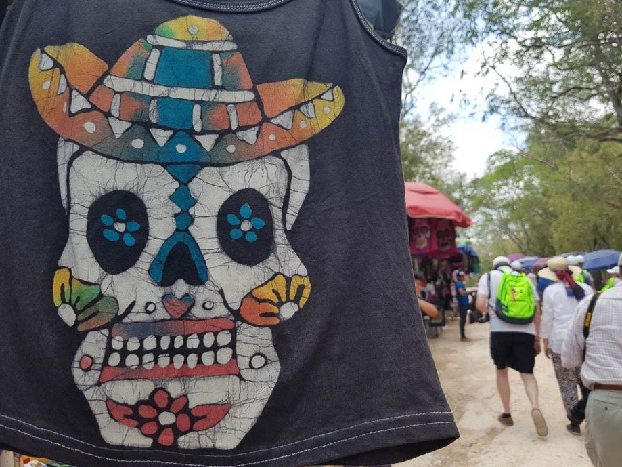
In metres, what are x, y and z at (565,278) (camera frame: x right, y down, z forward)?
(2.96, 0.52, 6.83)

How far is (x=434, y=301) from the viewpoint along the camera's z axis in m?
15.0

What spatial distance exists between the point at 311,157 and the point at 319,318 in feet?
1.44

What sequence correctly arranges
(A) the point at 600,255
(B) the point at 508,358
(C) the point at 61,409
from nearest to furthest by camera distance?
(C) the point at 61,409, (B) the point at 508,358, (A) the point at 600,255

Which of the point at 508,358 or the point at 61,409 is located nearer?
the point at 61,409

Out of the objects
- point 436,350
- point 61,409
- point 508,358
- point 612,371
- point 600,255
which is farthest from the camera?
point 600,255

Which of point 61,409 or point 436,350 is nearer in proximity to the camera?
point 61,409

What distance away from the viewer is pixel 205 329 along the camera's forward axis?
146 centimetres

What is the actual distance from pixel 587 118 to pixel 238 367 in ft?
50.5

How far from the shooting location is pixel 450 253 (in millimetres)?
8880

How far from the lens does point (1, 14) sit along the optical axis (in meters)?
1.70

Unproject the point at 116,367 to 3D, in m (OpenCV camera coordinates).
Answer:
(-0.47, 0.32, 1.42)

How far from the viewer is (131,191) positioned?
1488mm

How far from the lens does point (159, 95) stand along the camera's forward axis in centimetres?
154

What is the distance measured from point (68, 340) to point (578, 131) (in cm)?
1493

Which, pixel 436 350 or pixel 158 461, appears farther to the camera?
pixel 436 350

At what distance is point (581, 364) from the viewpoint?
4.13m

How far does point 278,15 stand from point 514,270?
596 cm

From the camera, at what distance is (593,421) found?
12.2 feet

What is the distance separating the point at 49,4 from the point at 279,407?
3.90ft

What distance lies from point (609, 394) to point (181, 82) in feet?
10.9

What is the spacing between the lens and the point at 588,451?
3895 mm

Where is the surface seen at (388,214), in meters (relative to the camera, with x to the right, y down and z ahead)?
(0.21, -0.05, 1.59)
